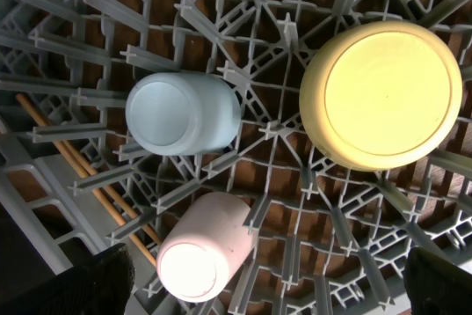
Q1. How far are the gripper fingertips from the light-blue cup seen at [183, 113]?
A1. 13.2 cm from the fingertips.

